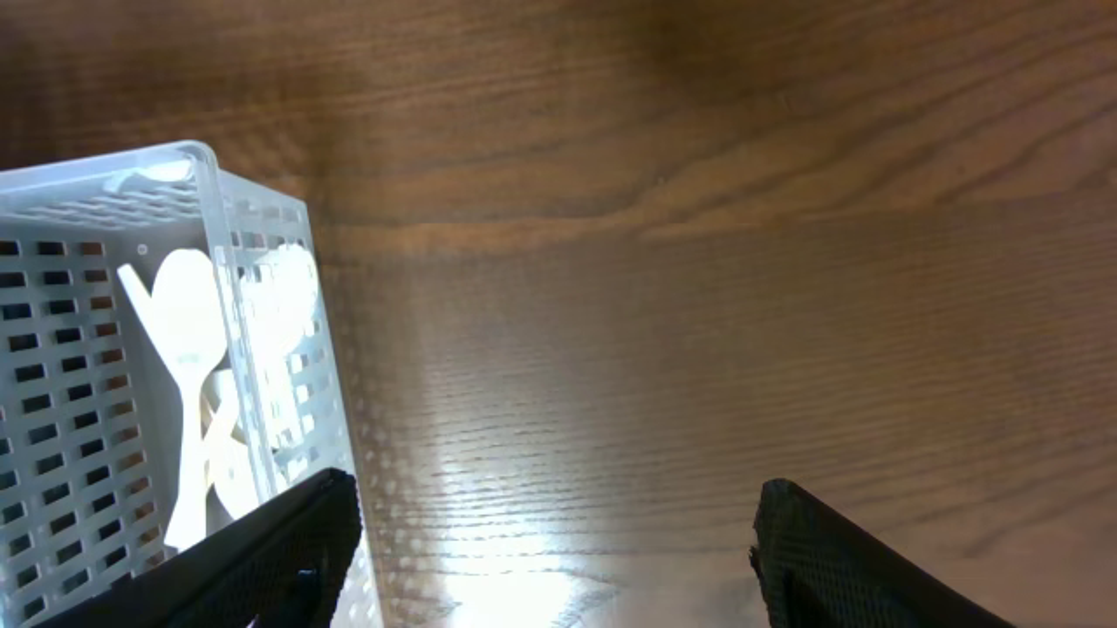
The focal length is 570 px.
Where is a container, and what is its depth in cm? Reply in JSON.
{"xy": [98, 211], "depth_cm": 24.3}
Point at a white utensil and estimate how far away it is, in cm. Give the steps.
Pixel: (180, 307)
Edge pixels: (164, 261), (205, 495)
Size in pixels = √((205 - 164)² + (495 - 261)²) = 238 px
True size ≈ 11.7 cm
Depth = focal length × true size / size in pixels = 570 × 11.7 / 238 = 28.0 cm
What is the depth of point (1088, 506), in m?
0.278
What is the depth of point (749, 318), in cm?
27.8
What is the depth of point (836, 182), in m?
0.270
